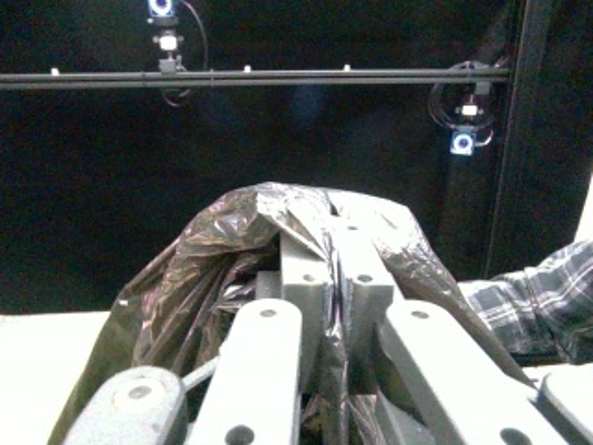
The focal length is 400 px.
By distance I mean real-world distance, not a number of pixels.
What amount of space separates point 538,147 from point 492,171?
15.6cm

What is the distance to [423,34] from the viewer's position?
1.247 meters

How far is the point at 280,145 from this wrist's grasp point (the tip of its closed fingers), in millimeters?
1261

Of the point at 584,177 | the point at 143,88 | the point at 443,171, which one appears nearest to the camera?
the point at 584,177

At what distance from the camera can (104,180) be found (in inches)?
52.56

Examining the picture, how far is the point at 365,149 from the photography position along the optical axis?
138.2 centimetres

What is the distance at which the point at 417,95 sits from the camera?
4.385 feet

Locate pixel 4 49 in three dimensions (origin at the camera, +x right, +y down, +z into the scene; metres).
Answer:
(-0.849, -0.504, 1.135)

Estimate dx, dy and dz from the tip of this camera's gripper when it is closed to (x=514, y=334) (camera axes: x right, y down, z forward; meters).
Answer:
(0.277, 0.139, 0.416)

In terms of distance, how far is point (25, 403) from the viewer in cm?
46.9

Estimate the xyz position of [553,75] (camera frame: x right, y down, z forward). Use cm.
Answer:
(72.7, -41.8, 115.6)

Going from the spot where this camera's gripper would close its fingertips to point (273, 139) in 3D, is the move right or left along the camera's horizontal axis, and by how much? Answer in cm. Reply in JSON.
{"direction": "left", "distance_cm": 8.4}

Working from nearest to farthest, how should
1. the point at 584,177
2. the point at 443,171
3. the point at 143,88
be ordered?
the point at 584,177, the point at 143,88, the point at 443,171

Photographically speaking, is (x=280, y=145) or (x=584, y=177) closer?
(x=584, y=177)

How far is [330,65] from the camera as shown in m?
1.244

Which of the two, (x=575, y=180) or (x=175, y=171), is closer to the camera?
(x=575, y=180)

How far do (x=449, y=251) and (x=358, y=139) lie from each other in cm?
53.7

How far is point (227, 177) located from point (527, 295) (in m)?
1.022

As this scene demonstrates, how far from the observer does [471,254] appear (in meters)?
1.469

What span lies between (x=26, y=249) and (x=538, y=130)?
1.732 meters

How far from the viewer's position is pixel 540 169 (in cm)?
121.4

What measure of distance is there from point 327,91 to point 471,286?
0.899 meters

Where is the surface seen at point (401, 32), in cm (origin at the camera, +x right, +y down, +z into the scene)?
(32.0, -58.1, 123.7)

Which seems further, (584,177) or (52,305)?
(52,305)

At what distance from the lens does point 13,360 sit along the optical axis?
1.772 feet

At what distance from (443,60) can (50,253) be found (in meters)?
1.490

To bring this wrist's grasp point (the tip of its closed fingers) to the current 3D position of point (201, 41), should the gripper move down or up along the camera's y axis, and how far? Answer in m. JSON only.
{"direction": "up", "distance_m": 0.543}
